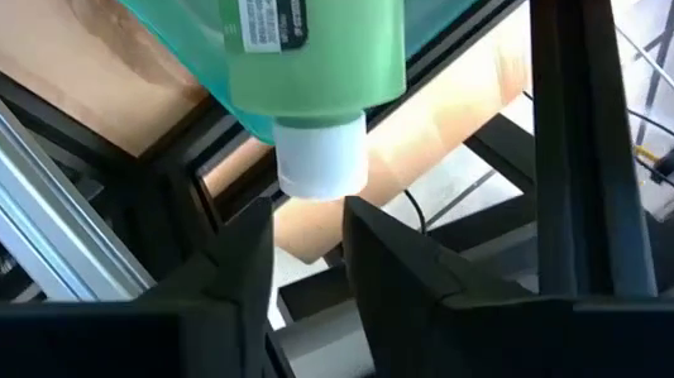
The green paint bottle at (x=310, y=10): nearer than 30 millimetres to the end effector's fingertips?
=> no
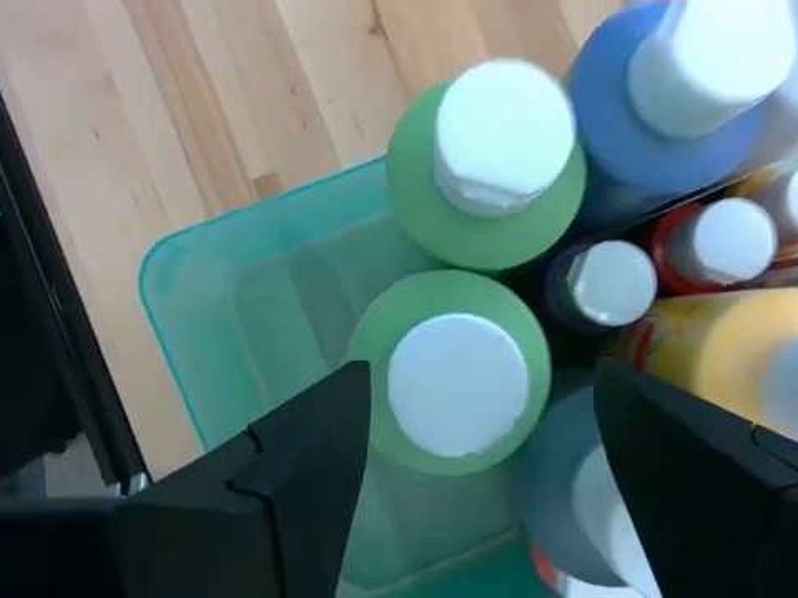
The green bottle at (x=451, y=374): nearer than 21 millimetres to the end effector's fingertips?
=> yes
